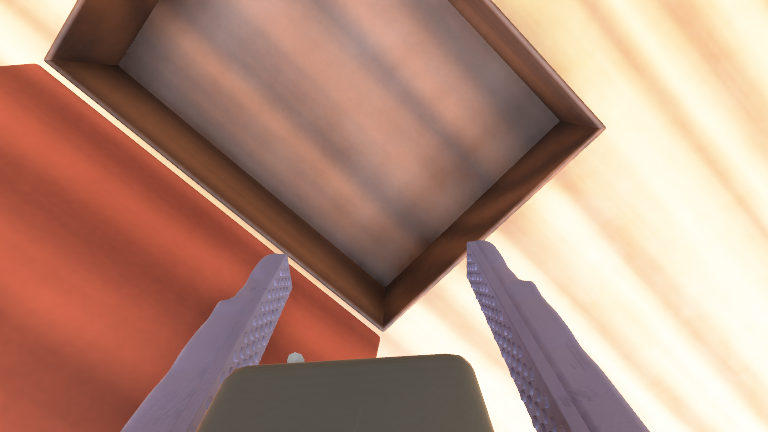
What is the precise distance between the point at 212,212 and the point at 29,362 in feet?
0.32

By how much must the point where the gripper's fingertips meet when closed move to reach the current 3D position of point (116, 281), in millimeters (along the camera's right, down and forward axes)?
(-94, 2, -28)

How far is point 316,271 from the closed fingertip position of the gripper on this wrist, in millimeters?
61

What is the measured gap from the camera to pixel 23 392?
0.10 m

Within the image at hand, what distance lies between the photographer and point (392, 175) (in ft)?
0.80

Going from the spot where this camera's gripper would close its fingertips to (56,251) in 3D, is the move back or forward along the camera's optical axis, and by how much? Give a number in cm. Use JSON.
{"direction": "back", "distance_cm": 3.6}

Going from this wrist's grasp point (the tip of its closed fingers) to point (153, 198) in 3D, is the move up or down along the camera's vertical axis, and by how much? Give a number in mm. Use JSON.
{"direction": "up", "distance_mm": 29}

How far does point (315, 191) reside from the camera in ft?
0.81

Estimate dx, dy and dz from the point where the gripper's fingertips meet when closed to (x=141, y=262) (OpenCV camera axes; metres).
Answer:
(-0.092, -0.003, -0.017)

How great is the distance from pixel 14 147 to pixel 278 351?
0.13 meters

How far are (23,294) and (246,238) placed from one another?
0.09 meters

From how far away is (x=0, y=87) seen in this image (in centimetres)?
15.8

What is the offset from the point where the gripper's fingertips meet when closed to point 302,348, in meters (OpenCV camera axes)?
(-0.035, 0.040, 0.010)

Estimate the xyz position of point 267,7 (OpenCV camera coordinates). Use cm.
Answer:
(-6.5, -11.6, 21.5)

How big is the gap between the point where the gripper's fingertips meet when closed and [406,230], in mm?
89

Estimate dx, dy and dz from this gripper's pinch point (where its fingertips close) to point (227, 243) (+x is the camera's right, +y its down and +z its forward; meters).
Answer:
(-0.073, -0.008, 0.020)

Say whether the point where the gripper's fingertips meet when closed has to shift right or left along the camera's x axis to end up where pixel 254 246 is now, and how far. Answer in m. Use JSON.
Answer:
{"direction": "left", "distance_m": 0.064}

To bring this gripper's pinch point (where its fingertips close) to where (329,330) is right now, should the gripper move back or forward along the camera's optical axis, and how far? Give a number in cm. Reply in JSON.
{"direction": "forward", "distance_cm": 2.9}

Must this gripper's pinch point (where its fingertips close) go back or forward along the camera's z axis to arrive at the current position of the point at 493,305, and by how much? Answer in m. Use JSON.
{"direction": "back", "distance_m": 0.042}

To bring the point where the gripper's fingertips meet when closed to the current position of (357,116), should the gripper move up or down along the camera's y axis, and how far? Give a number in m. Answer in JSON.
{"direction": "up", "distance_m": 0.081}
